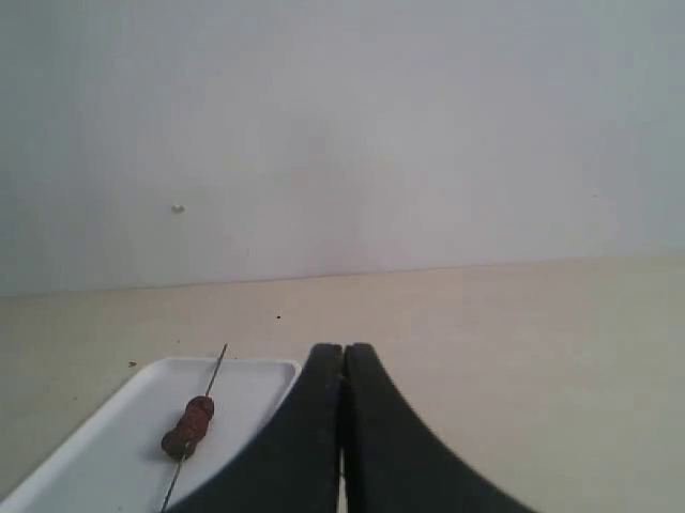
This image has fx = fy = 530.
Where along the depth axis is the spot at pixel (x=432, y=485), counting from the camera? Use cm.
6.6 cm, roughly.

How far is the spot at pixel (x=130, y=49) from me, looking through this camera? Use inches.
I'd say 26.0 in.

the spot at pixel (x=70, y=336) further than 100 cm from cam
no

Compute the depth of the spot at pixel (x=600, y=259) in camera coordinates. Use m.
That's 0.648 m.

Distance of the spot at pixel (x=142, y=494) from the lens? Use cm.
Depth: 40.8 cm.

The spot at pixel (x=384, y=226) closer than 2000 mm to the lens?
yes

